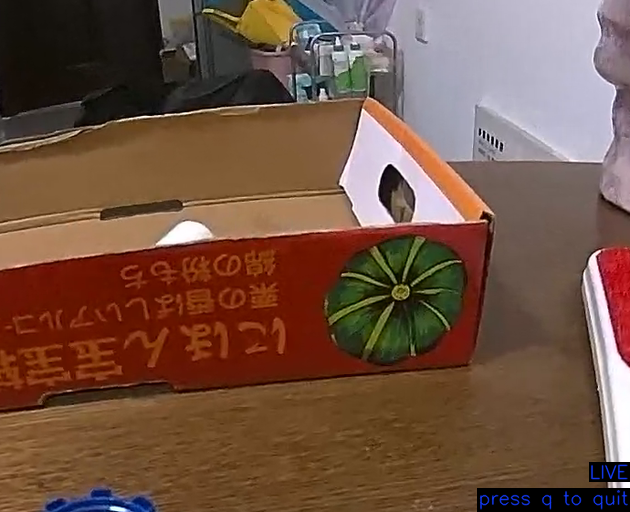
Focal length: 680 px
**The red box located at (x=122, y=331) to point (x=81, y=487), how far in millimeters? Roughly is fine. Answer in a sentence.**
The segment joining the red box located at (x=122, y=331) and point (x=81, y=487) has a length of 64 millimetres.

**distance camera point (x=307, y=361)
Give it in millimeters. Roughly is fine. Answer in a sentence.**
Point (x=307, y=361) appears at a camera distance of 283 millimetres.

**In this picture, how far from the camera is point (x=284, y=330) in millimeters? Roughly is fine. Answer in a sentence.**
From where the picture was taken, point (x=284, y=330) is about 274 millimetres away.

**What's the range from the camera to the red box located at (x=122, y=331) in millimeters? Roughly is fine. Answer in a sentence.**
The estimated depth of the red box located at (x=122, y=331) from the camera is 262 millimetres.

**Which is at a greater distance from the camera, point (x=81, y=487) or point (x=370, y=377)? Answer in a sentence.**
As for point (x=81, y=487) and point (x=370, y=377), the farther away is point (x=370, y=377).

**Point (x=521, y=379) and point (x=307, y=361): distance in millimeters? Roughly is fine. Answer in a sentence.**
Between point (x=521, y=379) and point (x=307, y=361), the distance is 96 millimetres.

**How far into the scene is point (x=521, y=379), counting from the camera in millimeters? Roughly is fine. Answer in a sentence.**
The distance from the camera to point (x=521, y=379) comes out to 289 millimetres.

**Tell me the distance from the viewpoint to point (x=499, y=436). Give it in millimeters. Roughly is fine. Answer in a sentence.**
Looking through the camera, point (x=499, y=436) is about 256 millimetres away.

